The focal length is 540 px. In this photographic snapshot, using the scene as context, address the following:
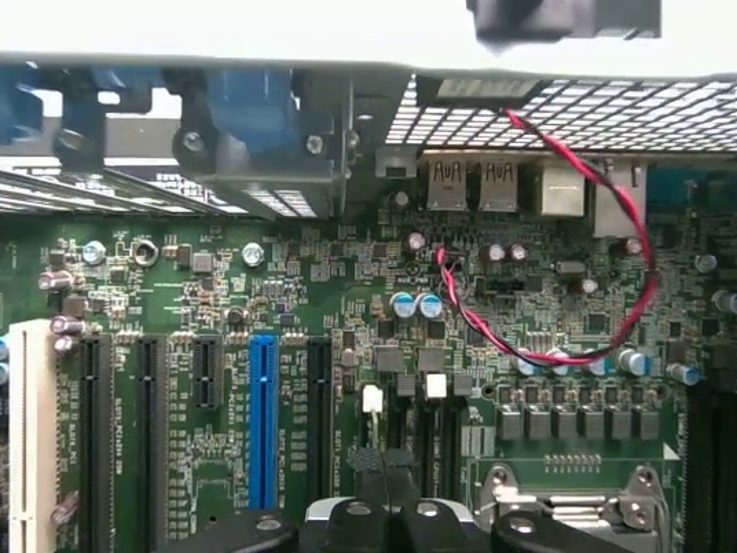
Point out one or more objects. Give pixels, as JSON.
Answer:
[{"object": "twisted red-and-black wire", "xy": [651, 284]}]

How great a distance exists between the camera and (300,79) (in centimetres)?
8.7

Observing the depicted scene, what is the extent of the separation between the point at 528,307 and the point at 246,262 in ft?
0.349

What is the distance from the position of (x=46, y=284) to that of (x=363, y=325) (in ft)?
0.370

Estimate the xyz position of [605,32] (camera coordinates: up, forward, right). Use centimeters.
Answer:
(2.4, 5.2, 2.3)

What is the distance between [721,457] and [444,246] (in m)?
0.133

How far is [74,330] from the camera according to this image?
19.1cm

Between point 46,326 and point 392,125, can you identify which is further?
point 46,326

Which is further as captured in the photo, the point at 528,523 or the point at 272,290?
the point at 272,290

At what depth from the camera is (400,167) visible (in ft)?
0.570

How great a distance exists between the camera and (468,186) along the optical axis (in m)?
0.199

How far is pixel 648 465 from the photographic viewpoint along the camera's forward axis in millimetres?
210

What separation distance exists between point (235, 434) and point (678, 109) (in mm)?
173

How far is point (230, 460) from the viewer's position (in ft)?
0.663

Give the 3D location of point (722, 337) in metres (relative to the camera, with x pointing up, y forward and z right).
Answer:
(-0.023, 0.210, 0.136)

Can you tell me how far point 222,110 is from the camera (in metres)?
0.078

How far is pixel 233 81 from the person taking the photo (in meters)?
0.076

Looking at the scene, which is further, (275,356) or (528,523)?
(275,356)
